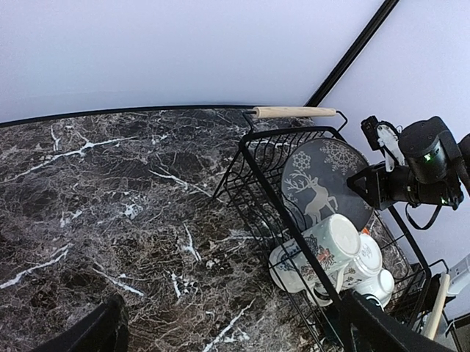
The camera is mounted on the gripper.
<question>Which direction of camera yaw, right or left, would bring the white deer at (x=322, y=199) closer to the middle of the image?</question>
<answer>right</answer>
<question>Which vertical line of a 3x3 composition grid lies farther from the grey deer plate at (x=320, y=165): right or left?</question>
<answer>left</answer>
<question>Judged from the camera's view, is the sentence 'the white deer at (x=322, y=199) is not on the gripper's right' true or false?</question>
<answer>false</answer>
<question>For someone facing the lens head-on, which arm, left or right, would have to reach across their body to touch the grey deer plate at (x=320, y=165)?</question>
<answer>right</answer>
